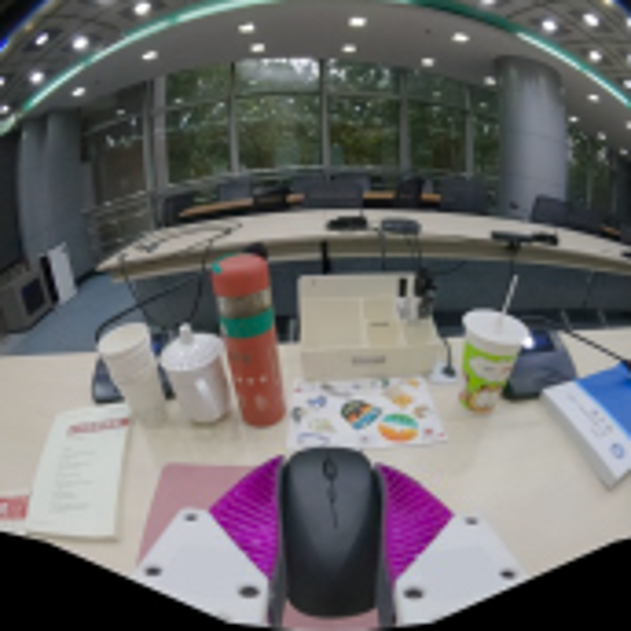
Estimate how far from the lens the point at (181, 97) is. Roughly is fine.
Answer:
around 3705 mm
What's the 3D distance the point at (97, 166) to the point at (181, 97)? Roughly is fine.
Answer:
around 1717 mm
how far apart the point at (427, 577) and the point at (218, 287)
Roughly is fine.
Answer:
around 330 mm
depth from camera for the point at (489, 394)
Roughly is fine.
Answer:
around 379 mm
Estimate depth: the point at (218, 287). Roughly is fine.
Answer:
around 343 mm
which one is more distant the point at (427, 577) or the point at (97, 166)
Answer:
the point at (97, 166)
